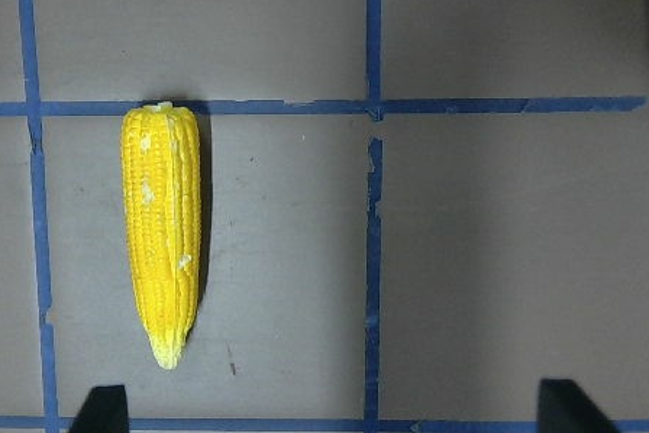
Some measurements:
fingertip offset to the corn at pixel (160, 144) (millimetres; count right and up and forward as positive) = [-86, 37, 272]
